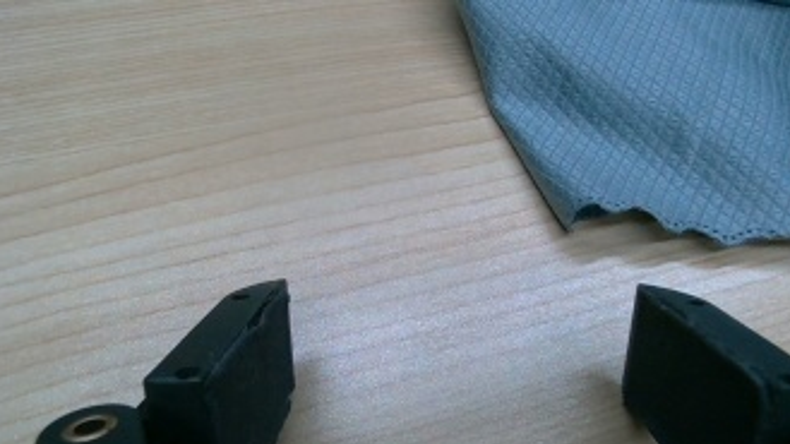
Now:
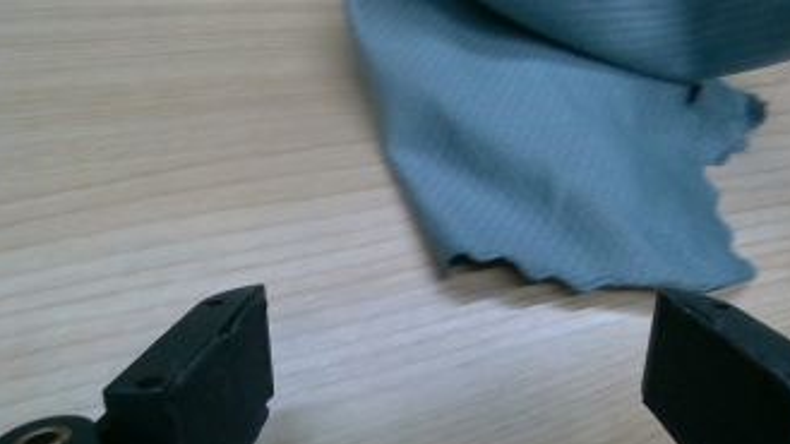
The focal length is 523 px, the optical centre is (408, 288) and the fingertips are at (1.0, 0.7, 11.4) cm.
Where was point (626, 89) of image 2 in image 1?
[761, 21]
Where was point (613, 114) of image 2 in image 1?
[749, 49]
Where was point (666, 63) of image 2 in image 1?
out of view
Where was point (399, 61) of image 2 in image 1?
[505, 4]
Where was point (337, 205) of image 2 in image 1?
[445, 160]
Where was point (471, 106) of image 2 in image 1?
[587, 48]
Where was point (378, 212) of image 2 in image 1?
[489, 166]
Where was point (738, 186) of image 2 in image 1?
out of view
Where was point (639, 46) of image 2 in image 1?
out of view
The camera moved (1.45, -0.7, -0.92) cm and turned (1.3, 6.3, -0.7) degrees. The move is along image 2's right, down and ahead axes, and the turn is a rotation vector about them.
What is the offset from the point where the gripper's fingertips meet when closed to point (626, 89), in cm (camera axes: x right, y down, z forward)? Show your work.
Match in image 1: (761, 21)
Lens distortion: small
Corrected for the turn = (761, 21) rotated by (-1.3, -6.3, 0.7) degrees = (682, 56)
Disparity in x = 682 - 626 = 56 px
Pixels from centre = 682 - 408 = 274 px
Depth = (focal length × move right - pixels from centre × move ahead) / disparity = (523 × 1.45 - 274 × (-0.92)) / 56 = (758.35 - (-252.08)) / 56 = 1010.43 / 56 = 18.0 cm
Right of the camera = (x - centre x) × depth / focal length = (626 - 408) × 18.0 / 523 = 7.5 cm
Down from the camera = (y - centre y) × depth / focal length = (89 - 288) × 18.0 / 523 = -6.8 cm
From the fingertips = (right, down, depth) - fingertips = (7.5, -6.8, 18.0) - (1.0, 0.7, 11.4) = (6.5, -7.5, 6.6) cm
Between the fingers? no
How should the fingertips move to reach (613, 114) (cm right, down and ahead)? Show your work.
Match in image 1: (749, 49)
Lens distortion: small
Corrected for the turn = (749, 49) rotated by (-1.3, -6.3, 0.7) degrees = (672, 81)
Disparity in x = 672 - 613 = 59 px
Pixels from centre = 672 - 408 = 264 px
Depth = (focal length × move right - pixels from centre × move ahead) / disparity = (523 × 1.45 - 264 × (-0.92)) / 59 = (758.35 - (-242.88)) / 59 = 1001.23 / 59 = 17.0 cm
Right of the camera = (x - centre x) × depth / focal length = (613 - 408) × 17.0 / 523 = 6.7 cm
Down from the camera = (y - centre y) × depth / focal length = (114 - 288) × 17.0 / 523 = -5.7 cm
From the fingertips = (right, down, depth) - fingertips = (6.7, -5.7, 17.0) - (1.0, 0.7, 11.4) = (5.7, -6.4, 5.6) cm
Between the fingers? no
